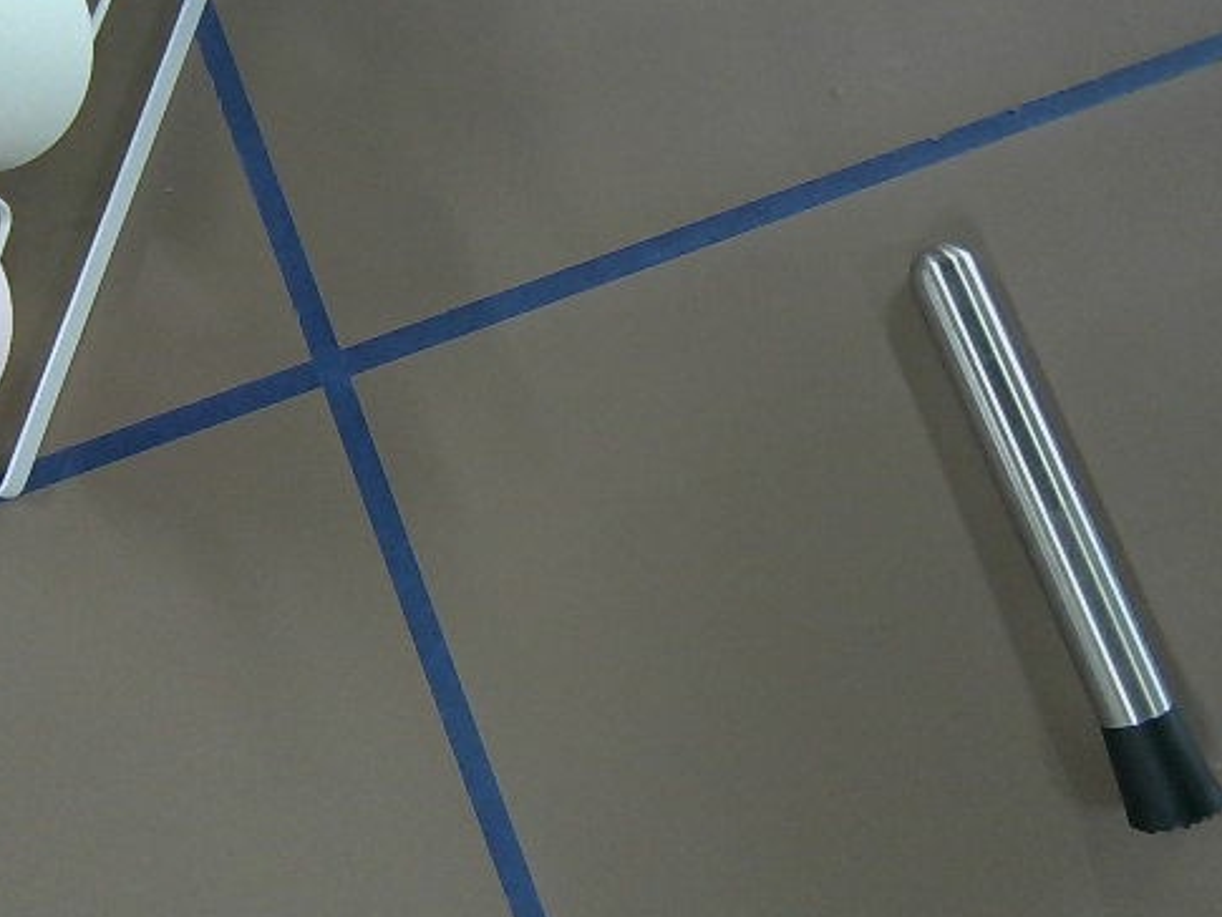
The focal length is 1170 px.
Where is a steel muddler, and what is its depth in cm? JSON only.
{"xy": [1064, 537], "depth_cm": 40.6}
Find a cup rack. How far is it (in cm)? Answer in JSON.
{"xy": [122, 202], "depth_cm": 40.6}
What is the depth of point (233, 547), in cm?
39.5
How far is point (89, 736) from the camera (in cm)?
38.4
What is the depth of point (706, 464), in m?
0.412
